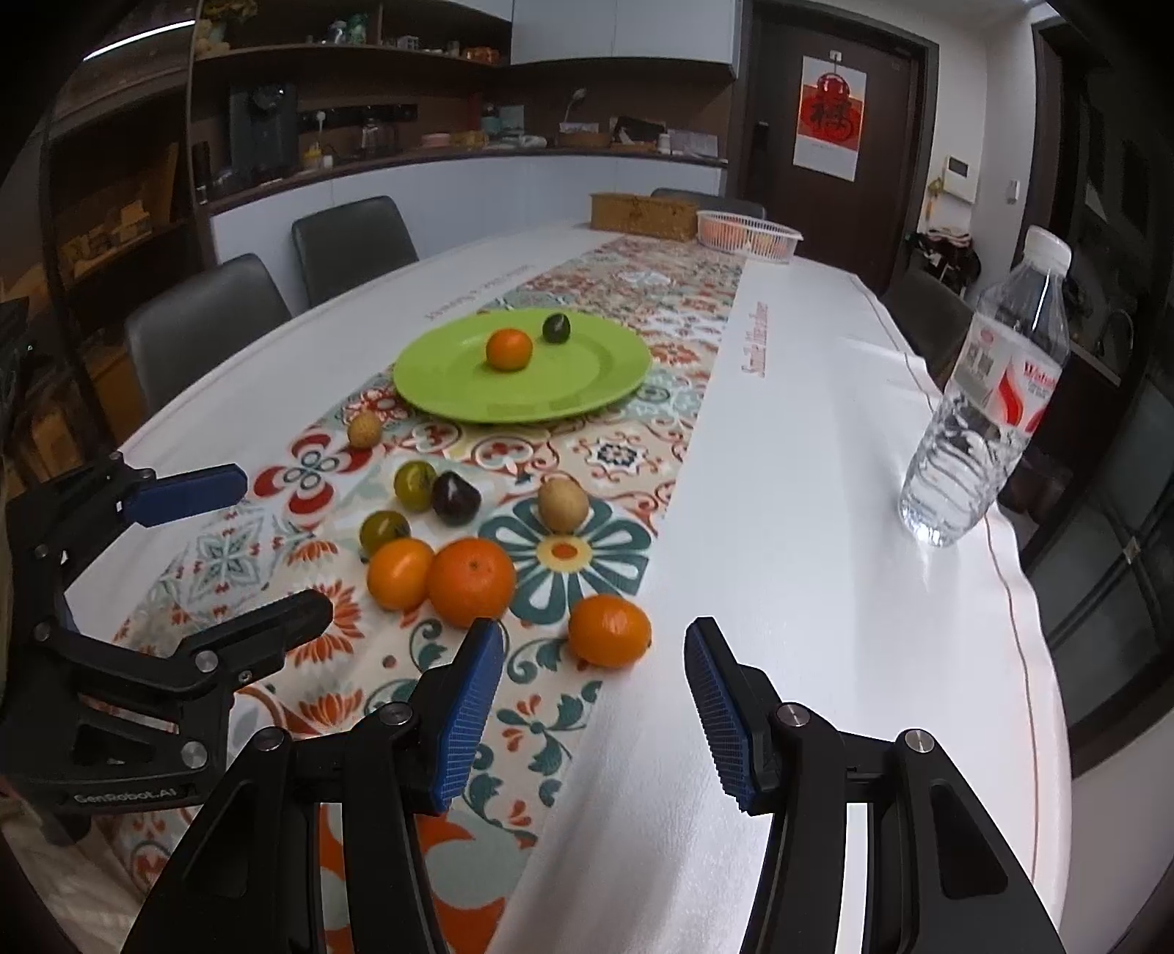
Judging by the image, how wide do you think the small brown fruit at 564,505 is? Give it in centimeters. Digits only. 2.9
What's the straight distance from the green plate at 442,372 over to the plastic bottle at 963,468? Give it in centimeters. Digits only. 40.0
